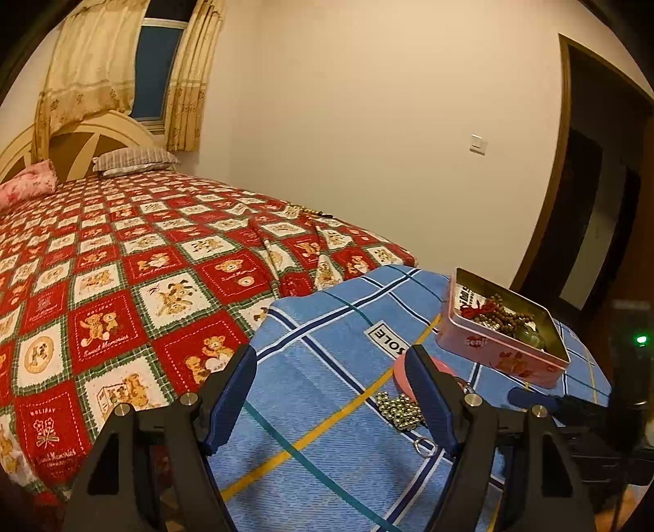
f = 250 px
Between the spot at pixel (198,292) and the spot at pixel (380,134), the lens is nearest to the spot at pixel (198,292).
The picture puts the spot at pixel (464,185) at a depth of 115 centimeters.
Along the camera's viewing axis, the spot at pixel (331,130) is 144 centimeters out.
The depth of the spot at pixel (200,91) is 136 centimeters.
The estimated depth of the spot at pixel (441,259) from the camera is 136 centimeters.
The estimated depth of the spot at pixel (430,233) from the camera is 135 centimeters.
